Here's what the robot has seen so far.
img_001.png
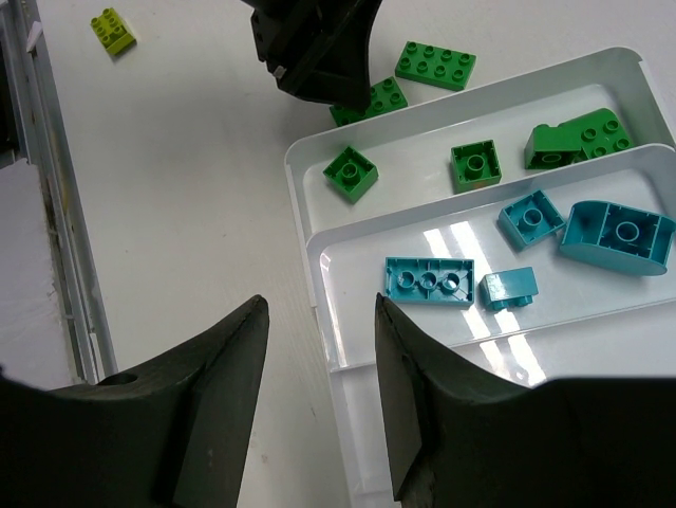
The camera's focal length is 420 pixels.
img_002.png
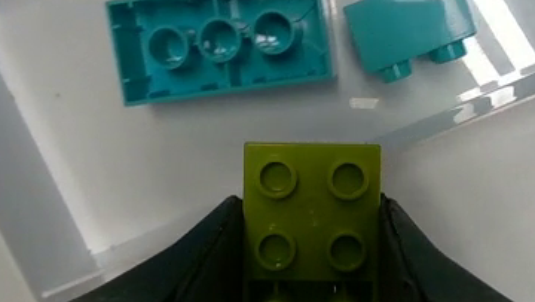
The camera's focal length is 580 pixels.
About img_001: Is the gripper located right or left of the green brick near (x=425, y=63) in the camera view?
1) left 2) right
1)
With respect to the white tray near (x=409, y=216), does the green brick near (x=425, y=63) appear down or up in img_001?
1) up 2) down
1)
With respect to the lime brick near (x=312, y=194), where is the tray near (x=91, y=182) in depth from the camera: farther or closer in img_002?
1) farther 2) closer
1)
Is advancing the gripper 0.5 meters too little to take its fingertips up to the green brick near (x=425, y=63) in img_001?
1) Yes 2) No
2)
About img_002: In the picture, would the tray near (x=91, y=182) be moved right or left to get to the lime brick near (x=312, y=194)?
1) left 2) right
2)
